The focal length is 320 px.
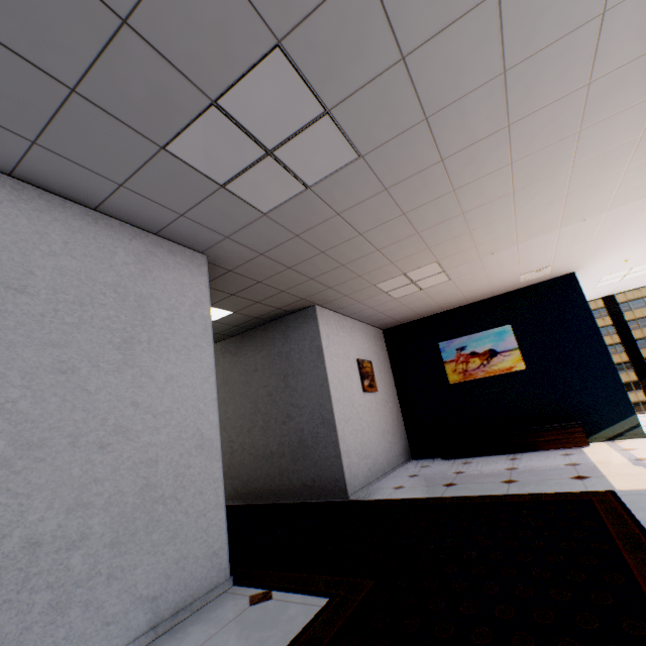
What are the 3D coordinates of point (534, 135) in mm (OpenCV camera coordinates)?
(1697, -1502, 2592)

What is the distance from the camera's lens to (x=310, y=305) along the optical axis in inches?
214

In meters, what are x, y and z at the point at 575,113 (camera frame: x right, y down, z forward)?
(1.91, -1.59, 2.45)

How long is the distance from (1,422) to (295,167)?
95.8 inches

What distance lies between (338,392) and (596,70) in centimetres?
446

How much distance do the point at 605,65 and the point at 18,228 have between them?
156 inches

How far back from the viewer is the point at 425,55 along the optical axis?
6.06ft

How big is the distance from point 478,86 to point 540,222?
8.46ft

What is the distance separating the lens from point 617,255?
5.68m

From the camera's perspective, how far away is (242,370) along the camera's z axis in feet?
20.0

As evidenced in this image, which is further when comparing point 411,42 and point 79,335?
point 79,335

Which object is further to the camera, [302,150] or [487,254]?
[487,254]

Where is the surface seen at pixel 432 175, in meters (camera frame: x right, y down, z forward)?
(0.96, -1.30, 2.84)

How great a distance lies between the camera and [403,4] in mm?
1597

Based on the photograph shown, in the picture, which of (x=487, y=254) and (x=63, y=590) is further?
(x=487, y=254)

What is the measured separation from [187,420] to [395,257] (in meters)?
3.10

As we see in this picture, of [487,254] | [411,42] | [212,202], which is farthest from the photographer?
[487,254]

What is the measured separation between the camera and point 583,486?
3475 mm

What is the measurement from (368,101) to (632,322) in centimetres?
7812

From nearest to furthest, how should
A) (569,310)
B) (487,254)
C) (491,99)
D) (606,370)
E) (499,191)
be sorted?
(491,99) < (499,191) < (487,254) < (606,370) < (569,310)

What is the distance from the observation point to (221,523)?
8.83ft

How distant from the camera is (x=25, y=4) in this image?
53.9 inches

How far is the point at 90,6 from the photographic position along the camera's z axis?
1.41 metres
